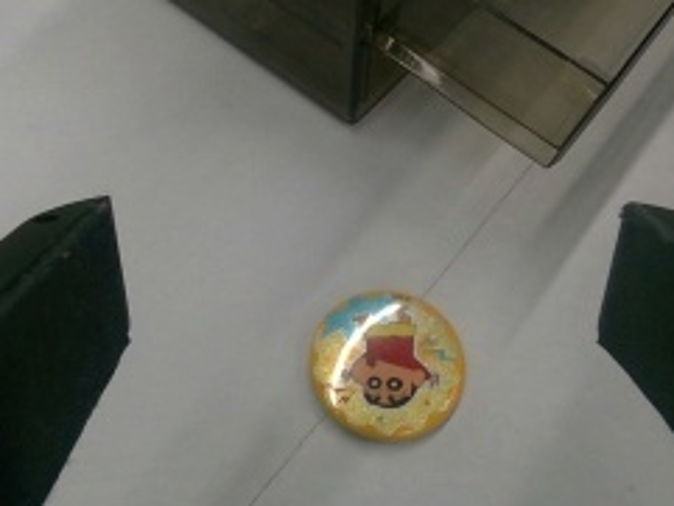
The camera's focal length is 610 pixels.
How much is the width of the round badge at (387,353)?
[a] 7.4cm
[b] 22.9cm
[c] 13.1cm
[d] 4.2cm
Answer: d
